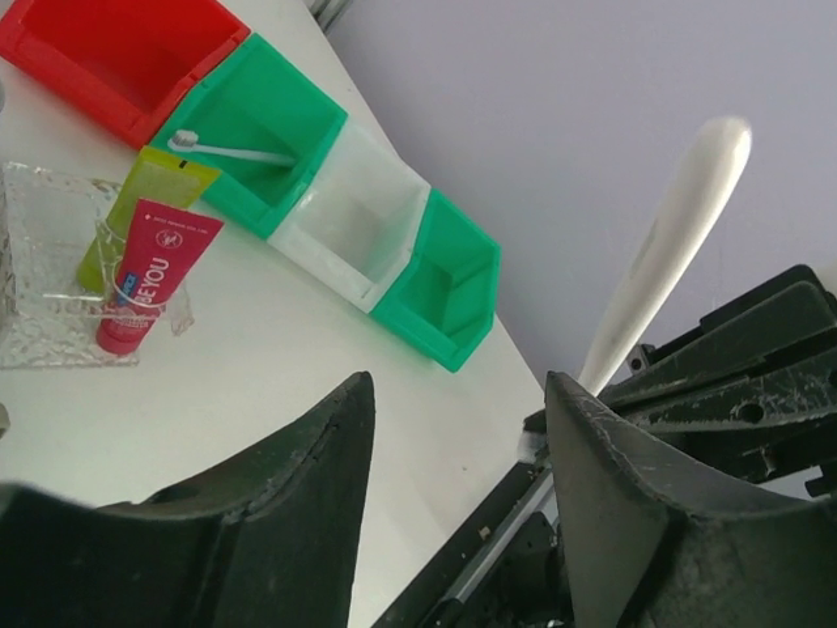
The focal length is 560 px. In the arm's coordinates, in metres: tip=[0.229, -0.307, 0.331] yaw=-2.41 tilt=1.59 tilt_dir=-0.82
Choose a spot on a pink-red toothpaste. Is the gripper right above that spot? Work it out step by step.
Pink-red toothpaste: at (171, 234)
Where the gripper would land: (79, 609)
Gap right in the image ~ -0.059 m (measured in the arm's xy plane; from this camera angle, the point appears right of the landing spot)
Gap up in the image ~ 0.166 m
Image right, in the arm's axes = (cos(yaw), sin(yaw)) = (cos(-2.41), sin(-2.41)) = (-0.744, -0.668)
Image up, in the arm's axes = (-sin(yaw), cos(yaw)) = (0.668, -0.744)
Move = gap right * image right + gap up * image up = -0.059 * (-0.744, -0.668) + 0.166 * (0.668, -0.744) = (0.155, -0.084) m
New position = tip + move = (0.229, -0.307) + (0.155, -0.084) = (0.384, -0.391) m
Length of the move = sqrt(0.155**2 + (-0.084)**2) = 0.176 m
Lined up (within 0.02 m)? 0.176 >= 0.02, so no
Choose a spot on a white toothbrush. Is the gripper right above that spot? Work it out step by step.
White toothbrush: at (183, 140)
Where the gripper would land: (79, 609)
Gap right in the image ~ -0.078 m (measured in the arm's xy plane; from this camera angle, the point appears right of the landing spot)
Gap up in the image ~ 0.322 m
Image right, in the arm's axes = (cos(yaw), sin(yaw)) = (cos(-2.41), sin(-2.41)) = (-0.744, -0.668)
Image up, in the arm's axes = (-sin(yaw), cos(yaw)) = (0.668, -0.744)
Move = gap right * image right + gap up * image up = -0.078 * (-0.744, -0.668) + 0.322 * (0.668, -0.744) = (0.273, -0.187) m
New position = tip + move = (0.229, -0.307) + (0.273, -0.187) = (0.502, -0.494) m
Length of the move = sqrt(0.273**2 + (-0.187)**2) = 0.331 m
Lined up (within 0.02 m)? 0.331 >= 0.02, so no
